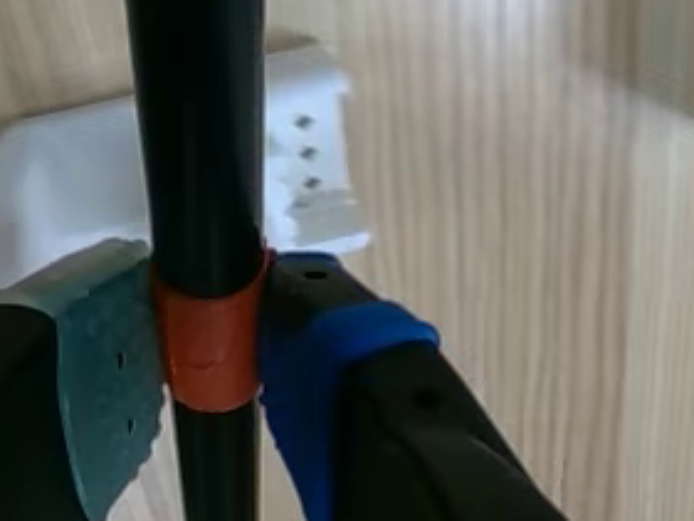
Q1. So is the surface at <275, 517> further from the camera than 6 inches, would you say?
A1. Yes.

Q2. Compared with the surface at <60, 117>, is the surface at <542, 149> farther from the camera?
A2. Yes.

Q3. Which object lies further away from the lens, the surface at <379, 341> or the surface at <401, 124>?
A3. surface at <401, 124>

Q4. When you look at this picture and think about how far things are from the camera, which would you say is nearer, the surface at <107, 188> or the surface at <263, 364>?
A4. surface at <263, 364>

